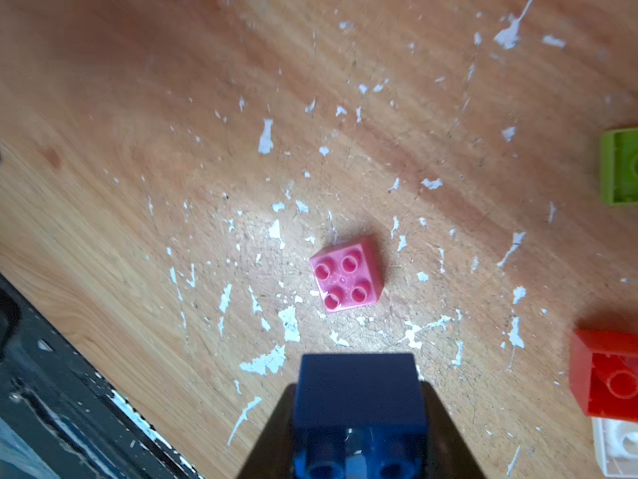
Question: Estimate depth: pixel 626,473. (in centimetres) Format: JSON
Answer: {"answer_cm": 15.0}

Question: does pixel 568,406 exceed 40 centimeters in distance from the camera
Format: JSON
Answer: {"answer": false}

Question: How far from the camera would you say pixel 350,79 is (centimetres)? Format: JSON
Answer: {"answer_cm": 17.2}

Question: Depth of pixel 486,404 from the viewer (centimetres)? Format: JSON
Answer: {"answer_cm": 18.2}

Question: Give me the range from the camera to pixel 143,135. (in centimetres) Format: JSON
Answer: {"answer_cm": 22.9}

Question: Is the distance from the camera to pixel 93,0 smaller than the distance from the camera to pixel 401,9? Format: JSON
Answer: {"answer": false}

